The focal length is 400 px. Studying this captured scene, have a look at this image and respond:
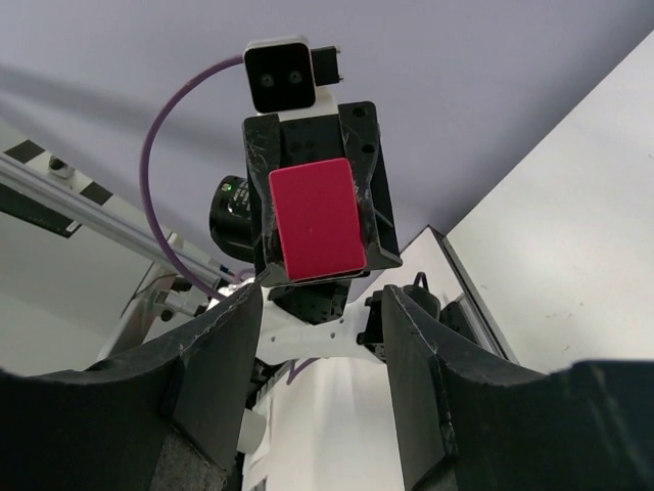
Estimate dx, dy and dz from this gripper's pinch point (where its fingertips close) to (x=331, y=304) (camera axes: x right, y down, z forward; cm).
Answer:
(0.2, 3.6, 20.9)

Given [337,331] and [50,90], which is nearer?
[337,331]

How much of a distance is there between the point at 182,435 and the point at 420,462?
0.157 ft

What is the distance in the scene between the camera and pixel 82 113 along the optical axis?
0.659 meters

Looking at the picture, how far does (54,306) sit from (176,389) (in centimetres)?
256.0

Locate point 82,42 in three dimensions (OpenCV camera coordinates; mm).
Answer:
(-387, -305, 605)

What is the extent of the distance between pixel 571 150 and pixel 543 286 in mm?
208

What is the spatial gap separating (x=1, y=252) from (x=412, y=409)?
2564 mm

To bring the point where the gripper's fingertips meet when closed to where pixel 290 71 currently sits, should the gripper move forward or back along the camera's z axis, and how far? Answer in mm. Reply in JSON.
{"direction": "forward", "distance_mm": 105}

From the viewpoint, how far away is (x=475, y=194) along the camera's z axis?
702mm

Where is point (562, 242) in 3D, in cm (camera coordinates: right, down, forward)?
(26.9, 0.1, 47.2)

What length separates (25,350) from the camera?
1.978 meters

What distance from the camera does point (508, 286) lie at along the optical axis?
1.667 ft

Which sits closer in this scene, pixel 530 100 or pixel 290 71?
pixel 290 71

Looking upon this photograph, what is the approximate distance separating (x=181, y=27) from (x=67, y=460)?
669mm

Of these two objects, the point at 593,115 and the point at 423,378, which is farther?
the point at 593,115

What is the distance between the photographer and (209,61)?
61.4 cm

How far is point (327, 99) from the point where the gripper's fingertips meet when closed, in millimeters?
166

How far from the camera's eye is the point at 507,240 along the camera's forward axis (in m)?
0.554

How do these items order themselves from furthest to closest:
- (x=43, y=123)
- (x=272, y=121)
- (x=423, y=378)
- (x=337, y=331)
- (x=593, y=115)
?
(x=43, y=123)
(x=593, y=115)
(x=337, y=331)
(x=272, y=121)
(x=423, y=378)

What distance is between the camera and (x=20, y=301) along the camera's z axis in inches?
82.82

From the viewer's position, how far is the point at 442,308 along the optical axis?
1.887ft

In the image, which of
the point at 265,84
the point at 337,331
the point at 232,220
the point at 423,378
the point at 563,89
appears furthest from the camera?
the point at 563,89

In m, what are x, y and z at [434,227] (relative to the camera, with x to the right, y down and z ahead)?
(0.180, -0.027, 0.732)

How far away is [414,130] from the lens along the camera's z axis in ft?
2.112

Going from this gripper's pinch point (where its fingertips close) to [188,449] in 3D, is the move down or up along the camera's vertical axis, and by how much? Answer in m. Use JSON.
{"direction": "down", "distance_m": 0.023}

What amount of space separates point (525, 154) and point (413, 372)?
0.675 meters
